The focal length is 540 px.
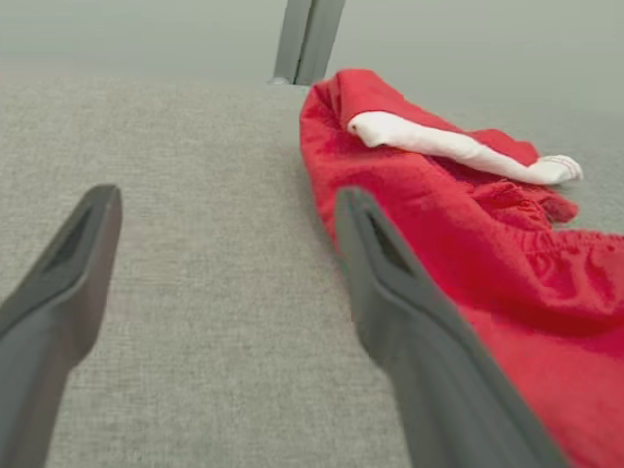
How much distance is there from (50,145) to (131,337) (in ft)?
0.47

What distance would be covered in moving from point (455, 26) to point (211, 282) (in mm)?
634

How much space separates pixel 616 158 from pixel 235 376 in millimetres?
358

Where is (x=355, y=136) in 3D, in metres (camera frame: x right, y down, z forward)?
(0.021, -0.048, 0.263)

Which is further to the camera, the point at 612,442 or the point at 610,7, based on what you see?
the point at 610,7

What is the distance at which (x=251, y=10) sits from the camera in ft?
2.18

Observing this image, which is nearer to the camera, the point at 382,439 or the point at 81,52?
the point at 382,439

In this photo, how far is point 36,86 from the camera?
336 mm

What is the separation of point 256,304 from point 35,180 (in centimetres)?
13.6

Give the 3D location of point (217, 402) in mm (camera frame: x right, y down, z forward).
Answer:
(-35, 61, 200)

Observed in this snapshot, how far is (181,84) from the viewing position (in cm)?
39.2

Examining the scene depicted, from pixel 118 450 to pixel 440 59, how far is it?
0.72 metres

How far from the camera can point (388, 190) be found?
0.813 ft

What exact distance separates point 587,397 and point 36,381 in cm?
18.8

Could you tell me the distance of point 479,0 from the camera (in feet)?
2.37

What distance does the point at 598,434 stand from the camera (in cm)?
19.1

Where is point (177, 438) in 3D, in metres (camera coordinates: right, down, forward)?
(-0.047, 0.071, 0.187)

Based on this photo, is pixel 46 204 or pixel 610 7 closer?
pixel 46 204

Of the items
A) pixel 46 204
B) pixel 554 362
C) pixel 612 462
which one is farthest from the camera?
pixel 46 204

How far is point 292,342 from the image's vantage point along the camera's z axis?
0.747ft

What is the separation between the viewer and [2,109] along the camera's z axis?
30.4 centimetres

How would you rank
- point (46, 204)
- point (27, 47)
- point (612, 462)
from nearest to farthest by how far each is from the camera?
1. point (612, 462)
2. point (46, 204)
3. point (27, 47)

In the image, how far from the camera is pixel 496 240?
229 millimetres
